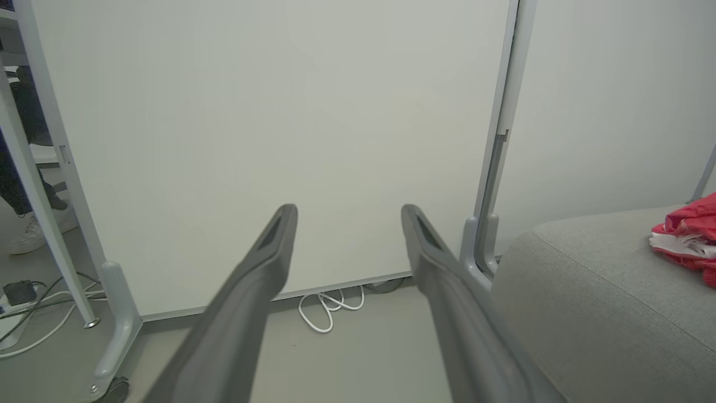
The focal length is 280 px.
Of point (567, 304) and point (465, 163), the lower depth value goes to point (567, 304).
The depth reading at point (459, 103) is 28 inches.
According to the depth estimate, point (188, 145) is 22 inches from the camera.
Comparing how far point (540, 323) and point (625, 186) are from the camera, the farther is point (625, 186).
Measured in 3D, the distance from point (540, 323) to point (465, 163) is 17 inches.
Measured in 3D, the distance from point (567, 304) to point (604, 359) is 4 inches.
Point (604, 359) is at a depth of 15 inches.
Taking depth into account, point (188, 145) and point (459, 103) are 25 inches apart.
